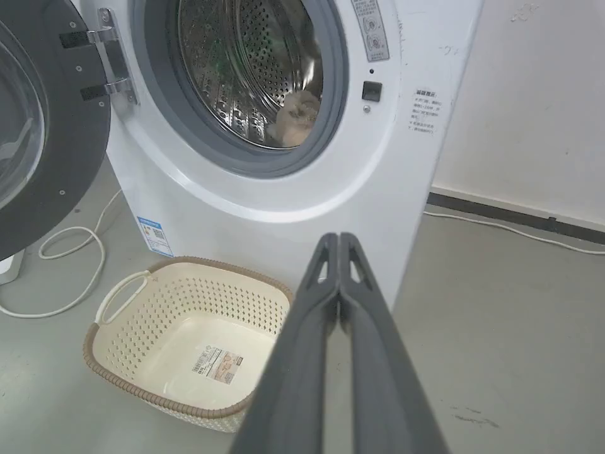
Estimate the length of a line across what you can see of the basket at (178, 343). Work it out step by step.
Actual size ≈ 25.5 cm
Endpoints: (152, 405), (213, 261)
Apparent size = √((213 − 152)² + (405 − 261)²) = 156 px
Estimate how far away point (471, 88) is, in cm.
78.4
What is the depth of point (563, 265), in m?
0.831
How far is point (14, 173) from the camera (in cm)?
38.7
